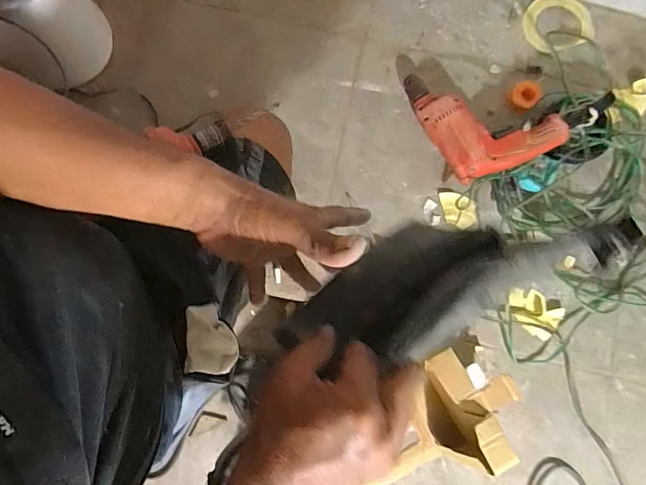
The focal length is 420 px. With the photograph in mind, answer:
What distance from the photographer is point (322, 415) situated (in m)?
0.265

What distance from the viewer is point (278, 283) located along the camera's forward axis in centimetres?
70.0

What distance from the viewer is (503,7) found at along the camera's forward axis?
34.56 inches

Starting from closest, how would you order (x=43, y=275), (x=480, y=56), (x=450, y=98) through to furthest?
1. (x=43, y=275)
2. (x=450, y=98)
3. (x=480, y=56)

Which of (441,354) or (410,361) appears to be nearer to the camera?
(410,361)

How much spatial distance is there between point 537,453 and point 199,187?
68.7 cm

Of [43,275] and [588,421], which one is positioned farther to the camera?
[588,421]

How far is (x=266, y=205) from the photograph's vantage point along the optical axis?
0.324 m

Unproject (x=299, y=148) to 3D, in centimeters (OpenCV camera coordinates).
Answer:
(-4.6, -16.2, 73.9)

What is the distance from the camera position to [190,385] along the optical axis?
1.444 ft

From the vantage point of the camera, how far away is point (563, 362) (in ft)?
2.459

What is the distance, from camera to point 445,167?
2.554 feet

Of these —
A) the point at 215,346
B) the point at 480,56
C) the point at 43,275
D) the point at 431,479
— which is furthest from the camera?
the point at 480,56

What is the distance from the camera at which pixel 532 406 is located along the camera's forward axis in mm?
733

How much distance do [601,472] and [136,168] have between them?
808 mm

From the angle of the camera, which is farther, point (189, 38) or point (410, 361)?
point (189, 38)

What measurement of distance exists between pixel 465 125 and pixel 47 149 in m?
0.641

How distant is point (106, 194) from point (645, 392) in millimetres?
855

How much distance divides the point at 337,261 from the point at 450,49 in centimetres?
68.3

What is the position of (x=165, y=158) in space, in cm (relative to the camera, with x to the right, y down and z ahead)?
(-12.0, -6.3, 30.7)

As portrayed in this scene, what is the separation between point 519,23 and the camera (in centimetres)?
87.4

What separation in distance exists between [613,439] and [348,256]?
67.9 centimetres

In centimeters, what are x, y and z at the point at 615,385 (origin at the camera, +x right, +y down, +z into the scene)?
(45.8, 22.9, 74.9)
